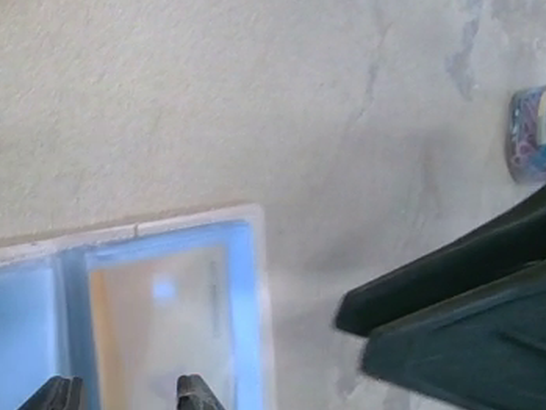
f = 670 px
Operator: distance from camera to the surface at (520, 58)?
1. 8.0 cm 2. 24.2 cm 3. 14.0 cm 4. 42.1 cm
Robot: 4. 42.1 cm
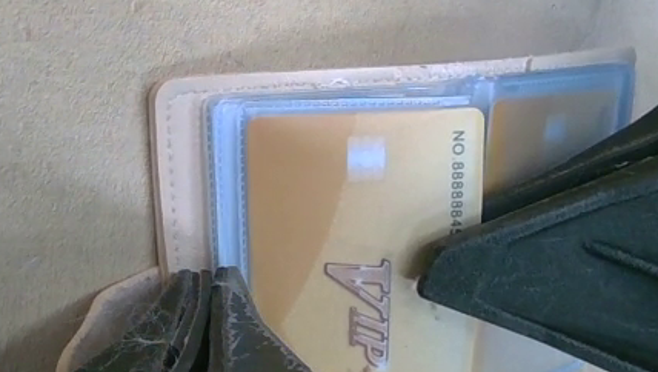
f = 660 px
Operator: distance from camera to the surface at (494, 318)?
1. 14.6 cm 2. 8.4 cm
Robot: 1. 14.6 cm
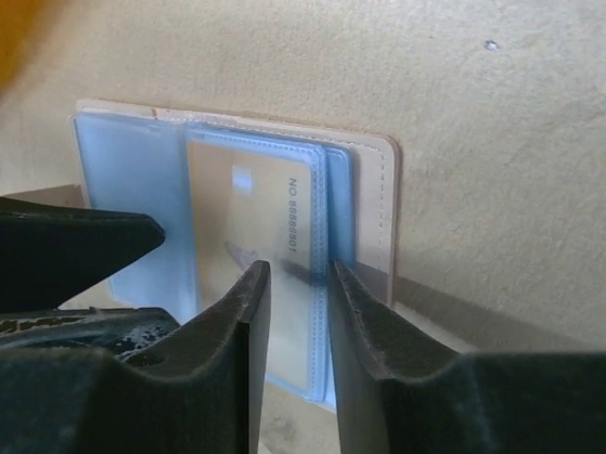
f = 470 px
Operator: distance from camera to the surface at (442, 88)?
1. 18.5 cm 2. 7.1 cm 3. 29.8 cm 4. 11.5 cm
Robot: 4. 11.5 cm
